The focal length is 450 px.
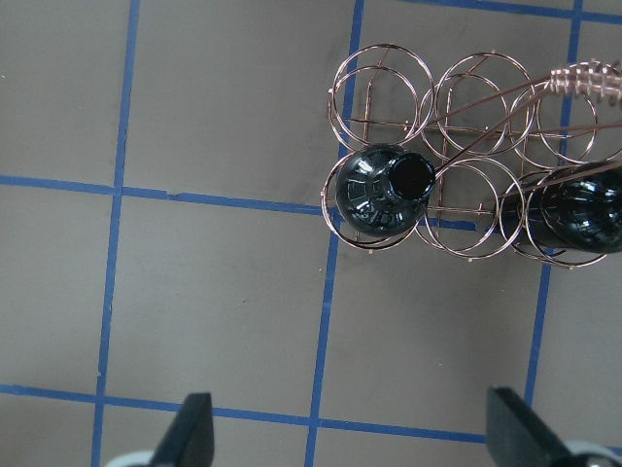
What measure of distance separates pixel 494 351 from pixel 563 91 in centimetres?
38.6

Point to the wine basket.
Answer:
[433,108]

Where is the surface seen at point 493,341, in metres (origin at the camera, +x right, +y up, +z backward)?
(0.197, -0.125, -0.502)

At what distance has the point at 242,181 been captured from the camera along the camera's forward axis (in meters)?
0.496

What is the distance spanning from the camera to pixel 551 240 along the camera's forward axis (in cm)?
38.1

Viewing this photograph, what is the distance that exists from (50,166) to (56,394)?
25.9cm

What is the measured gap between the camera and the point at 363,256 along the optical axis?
0.499 meters

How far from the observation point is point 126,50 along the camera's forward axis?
48.9 cm

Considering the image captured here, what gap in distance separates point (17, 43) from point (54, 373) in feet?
1.215

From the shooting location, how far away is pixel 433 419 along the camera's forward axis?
1.666 ft

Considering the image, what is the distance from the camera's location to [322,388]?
19.99 inches

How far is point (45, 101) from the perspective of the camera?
49.3 cm

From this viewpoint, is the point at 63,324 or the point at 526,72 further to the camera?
the point at 63,324

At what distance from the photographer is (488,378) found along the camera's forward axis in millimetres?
505

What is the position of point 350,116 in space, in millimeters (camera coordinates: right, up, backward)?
(36, 125, -491)

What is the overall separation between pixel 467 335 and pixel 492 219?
0.432ft

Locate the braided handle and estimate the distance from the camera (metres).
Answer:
(583, 84), 0.178 metres

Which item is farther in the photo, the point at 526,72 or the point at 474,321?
the point at 474,321
